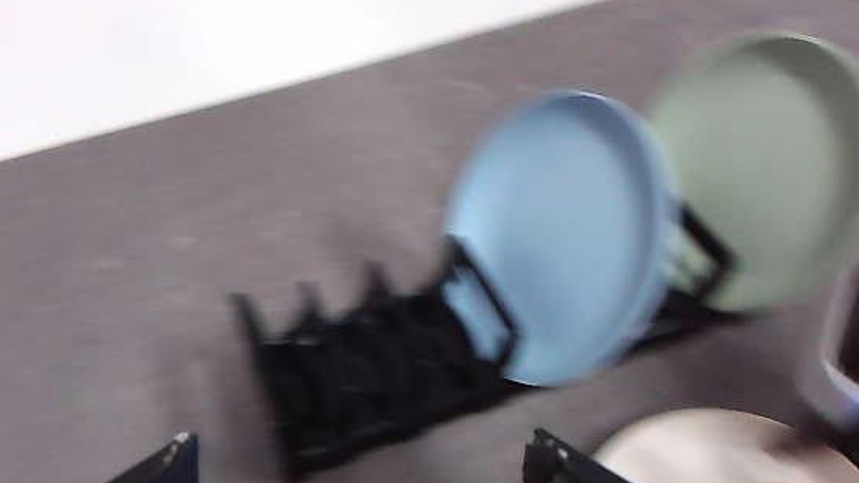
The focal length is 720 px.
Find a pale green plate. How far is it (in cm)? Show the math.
Position in the image: (756, 160)
Edge pixels: (738, 41), (812, 279)
Apparent size = sqrt((812 - 738)^2 + (279 - 41)^2) = 249 px
Physical size ≈ 18.0 cm
Distance = focal length * physical size / apparent size = 720 * 18.0 / 249 = 52.0 cm
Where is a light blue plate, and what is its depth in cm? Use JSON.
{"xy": [558, 239], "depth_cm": 51.4}
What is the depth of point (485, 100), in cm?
78.0
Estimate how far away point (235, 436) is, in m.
0.530
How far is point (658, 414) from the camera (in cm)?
52.1
